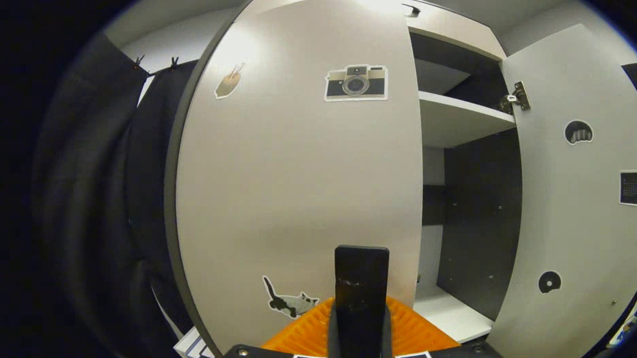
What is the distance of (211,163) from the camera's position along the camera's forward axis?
0.459ft

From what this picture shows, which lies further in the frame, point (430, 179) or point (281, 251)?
point (430, 179)

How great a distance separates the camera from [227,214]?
13.6cm

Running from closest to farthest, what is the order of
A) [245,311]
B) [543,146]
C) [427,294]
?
[543,146]
[245,311]
[427,294]

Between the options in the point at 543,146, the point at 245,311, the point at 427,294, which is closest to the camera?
the point at 543,146

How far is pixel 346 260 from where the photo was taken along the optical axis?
0.332ft

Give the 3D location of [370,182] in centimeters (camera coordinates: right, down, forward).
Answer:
(2.8, 0.2, 11.7)

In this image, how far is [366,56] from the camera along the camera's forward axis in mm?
120

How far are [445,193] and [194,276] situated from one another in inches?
11.64

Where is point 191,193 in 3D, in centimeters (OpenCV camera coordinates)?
(-9.7, 1.0, 14.5)

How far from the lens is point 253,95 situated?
13.4 cm

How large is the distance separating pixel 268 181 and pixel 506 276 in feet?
0.668

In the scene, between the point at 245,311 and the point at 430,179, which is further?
the point at 430,179

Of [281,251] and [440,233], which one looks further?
[440,233]

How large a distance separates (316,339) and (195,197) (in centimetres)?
13.0

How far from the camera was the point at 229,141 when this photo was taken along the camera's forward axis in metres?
0.136

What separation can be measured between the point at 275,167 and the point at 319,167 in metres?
0.027

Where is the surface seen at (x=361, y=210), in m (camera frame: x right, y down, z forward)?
(0.023, 0.020, 0.118)

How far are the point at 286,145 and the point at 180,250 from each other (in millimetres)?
130

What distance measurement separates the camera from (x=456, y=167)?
223mm

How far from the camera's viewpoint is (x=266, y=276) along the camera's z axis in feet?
0.423

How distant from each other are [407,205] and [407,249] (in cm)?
3.0

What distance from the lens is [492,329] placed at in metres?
0.099
